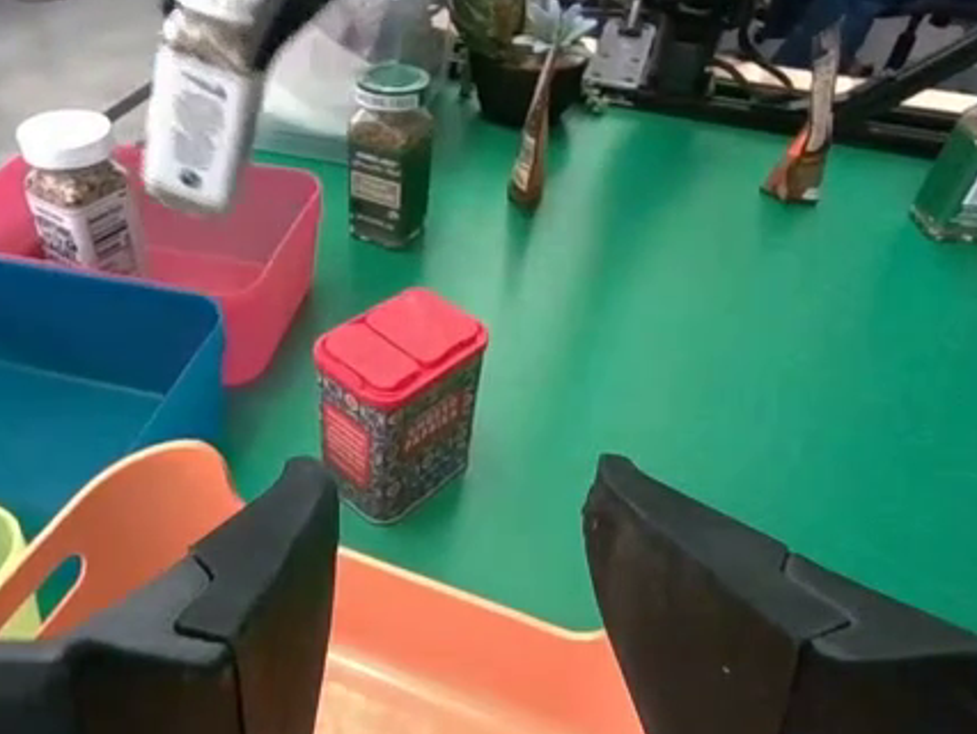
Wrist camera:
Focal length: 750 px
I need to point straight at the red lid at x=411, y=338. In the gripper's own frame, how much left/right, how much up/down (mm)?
2 to the left; 38 down
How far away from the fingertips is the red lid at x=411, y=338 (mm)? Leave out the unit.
203
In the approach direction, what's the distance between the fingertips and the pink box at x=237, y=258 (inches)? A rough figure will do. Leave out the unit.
16
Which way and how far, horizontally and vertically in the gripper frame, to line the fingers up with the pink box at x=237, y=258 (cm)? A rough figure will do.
12 to the left; 5 down
